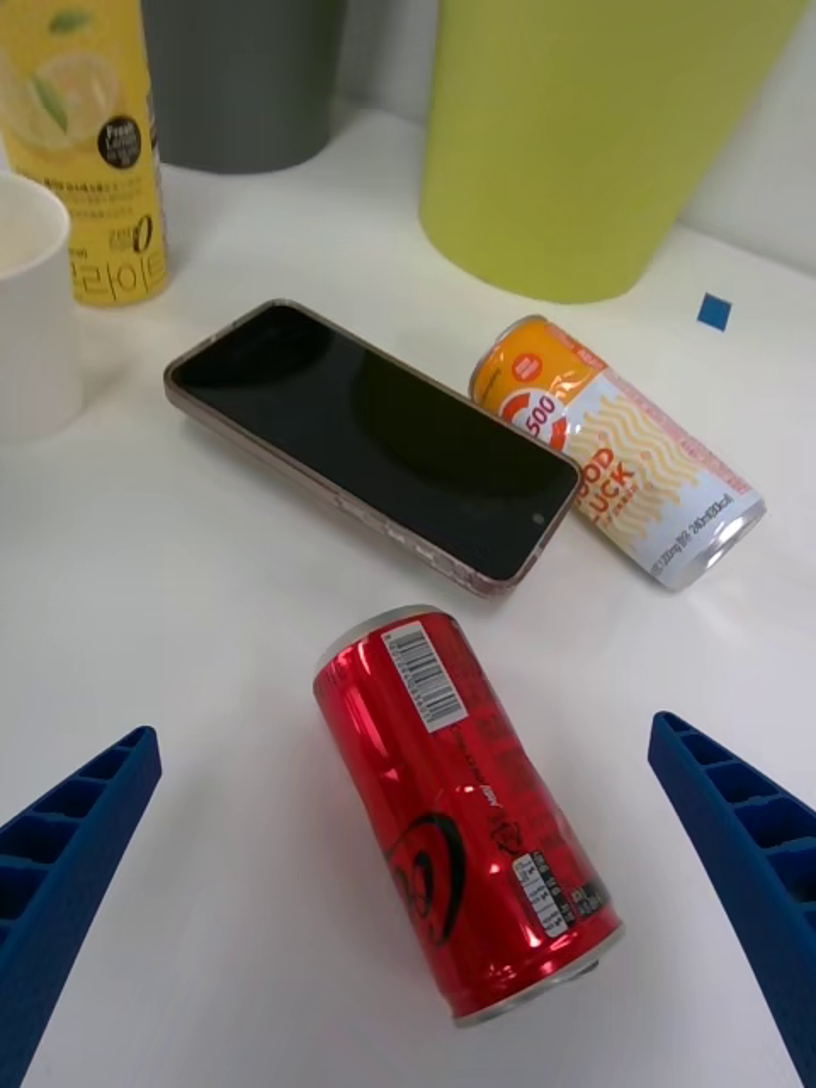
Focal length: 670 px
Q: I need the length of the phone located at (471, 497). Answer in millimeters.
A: around 161 mm
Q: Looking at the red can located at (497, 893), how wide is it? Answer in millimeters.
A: around 48 mm
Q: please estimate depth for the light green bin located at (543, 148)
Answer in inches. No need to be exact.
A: around 13 in
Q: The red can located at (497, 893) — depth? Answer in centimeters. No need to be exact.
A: around 16 cm
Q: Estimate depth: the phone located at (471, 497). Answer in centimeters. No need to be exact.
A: around 25 cm
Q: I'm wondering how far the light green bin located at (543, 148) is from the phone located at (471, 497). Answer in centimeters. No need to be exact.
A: around 21 cm
